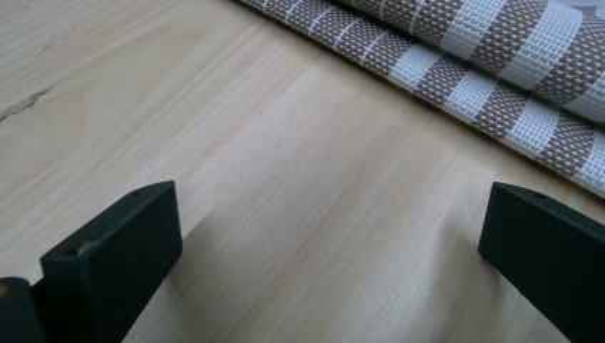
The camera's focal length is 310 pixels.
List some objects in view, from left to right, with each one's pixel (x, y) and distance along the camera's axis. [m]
- rolled brown woven placemat: [554, 50]; 0.097 m
- rolled brown woven placemat: [565, 143]; 0.102 m

